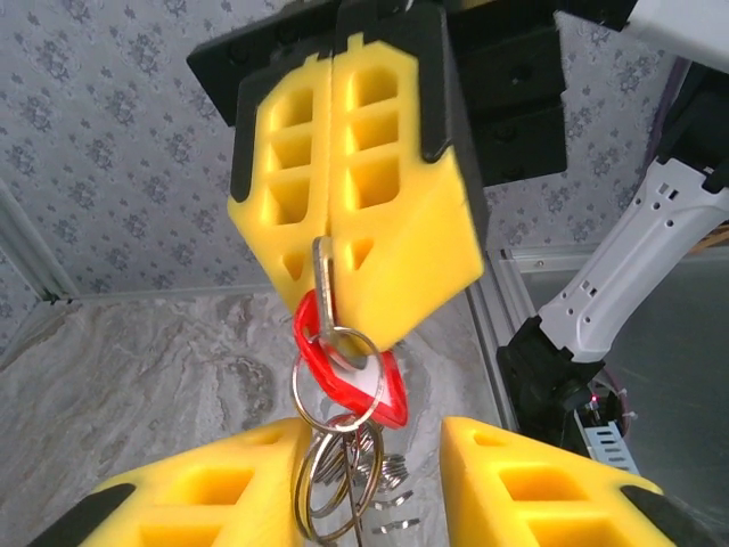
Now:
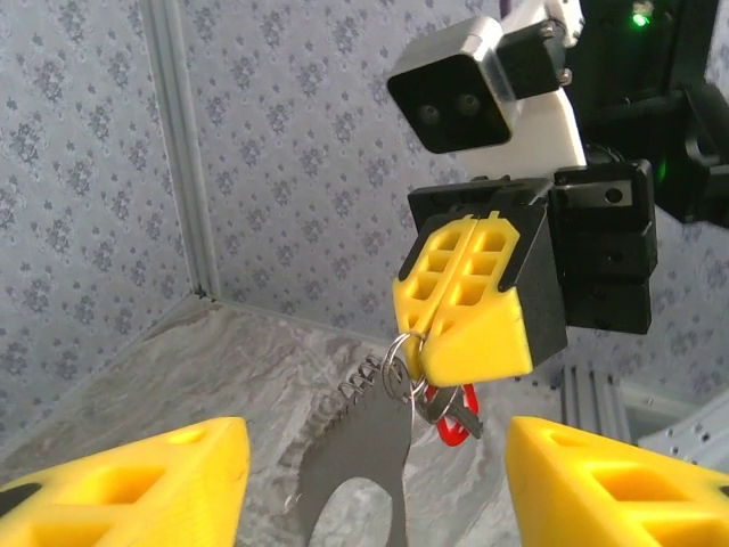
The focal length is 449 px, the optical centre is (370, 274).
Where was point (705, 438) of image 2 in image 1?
[593, 292]
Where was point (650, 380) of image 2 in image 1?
[537, 243]
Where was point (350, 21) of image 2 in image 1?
out of view
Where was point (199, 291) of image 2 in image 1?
[48, 296]
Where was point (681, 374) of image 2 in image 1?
[562, 229]
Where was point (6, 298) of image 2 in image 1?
out of view
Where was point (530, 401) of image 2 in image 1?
hidden
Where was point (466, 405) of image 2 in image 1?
moved
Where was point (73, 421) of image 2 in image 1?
out of view
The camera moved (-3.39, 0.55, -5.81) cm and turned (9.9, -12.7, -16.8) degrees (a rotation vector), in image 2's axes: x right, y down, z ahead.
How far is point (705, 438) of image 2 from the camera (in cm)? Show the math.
In image 1: (593, 292)
Lens distortion: small
Corrected for the turn = (593, 292) rotated by (-9.9, 12.7, 16.8) degrees = (715, 473)
Shift in y = 473 - 438 = 35 px
Pixels from centre = 473 - 274 = 199 px
Depth = (focal length · move down - pixels from centre · move ahead) / shift = (449 · 0.55 - 199 · (-5.81)) / 35 = (246.95 - (-1156.19)) / 35 = 1403.14 / 35 = 40.1 cm
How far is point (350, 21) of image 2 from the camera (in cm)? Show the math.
In image 1: out of view, so can't triangulate
Estimated depth ≈ 62.2 cm
